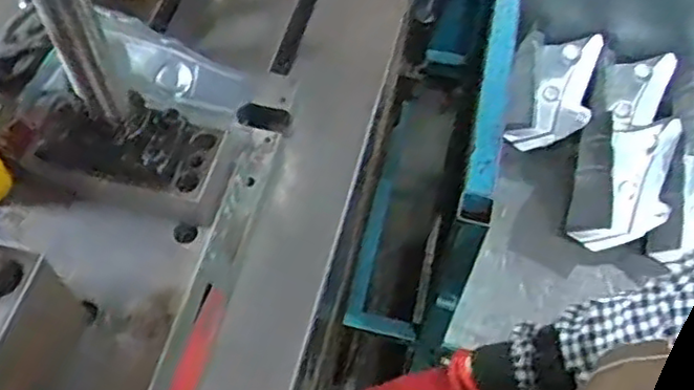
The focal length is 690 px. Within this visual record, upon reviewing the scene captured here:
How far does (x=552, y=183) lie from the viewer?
1.27 m

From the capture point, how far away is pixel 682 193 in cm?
115.2

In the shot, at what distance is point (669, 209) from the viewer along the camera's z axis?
3.763 ft

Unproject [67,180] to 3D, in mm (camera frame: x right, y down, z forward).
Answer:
(-227, -12, 563)

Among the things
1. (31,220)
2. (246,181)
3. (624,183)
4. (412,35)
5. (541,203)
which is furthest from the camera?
(541,203)

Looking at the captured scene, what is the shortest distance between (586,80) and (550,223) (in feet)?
0.92

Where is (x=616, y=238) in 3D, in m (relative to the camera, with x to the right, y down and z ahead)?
(0.453, 0.073, 1.162)

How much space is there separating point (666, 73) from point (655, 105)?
62mm

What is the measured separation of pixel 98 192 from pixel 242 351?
203 millimetres

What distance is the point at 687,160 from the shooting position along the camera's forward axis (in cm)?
115.8

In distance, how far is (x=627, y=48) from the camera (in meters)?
1.36

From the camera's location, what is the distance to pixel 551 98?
4.188 feet

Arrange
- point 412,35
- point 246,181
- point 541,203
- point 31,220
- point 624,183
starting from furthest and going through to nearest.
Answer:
point 541,203
point 624,183
point 412,35
point 246,181
point 31,220

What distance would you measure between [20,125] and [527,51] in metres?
0.96

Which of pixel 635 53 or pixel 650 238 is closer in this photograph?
pixel 650 238

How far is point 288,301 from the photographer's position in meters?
0.70

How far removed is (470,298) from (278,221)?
0.53 meters

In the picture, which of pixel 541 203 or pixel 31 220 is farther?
pixel 541 203

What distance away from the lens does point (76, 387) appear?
0.49 meters

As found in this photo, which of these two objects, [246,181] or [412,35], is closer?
[246,181]

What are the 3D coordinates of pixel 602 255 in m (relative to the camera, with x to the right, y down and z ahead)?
(0.433, 0.102, 1.175)

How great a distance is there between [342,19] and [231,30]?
0.480ft

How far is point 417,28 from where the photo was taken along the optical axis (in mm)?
927
